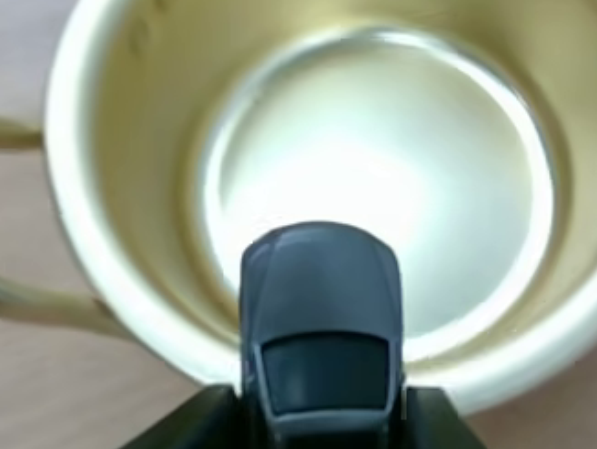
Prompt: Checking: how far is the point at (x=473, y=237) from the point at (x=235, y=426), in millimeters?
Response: 130 millimeters

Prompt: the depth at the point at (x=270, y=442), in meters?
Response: 0.104 meters

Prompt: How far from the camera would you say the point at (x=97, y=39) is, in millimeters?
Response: 195 millimeters

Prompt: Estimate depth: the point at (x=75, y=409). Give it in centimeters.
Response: 24.0 centimeters

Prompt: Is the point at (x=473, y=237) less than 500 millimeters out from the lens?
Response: Yes

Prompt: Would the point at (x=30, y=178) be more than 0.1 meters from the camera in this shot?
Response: Yes

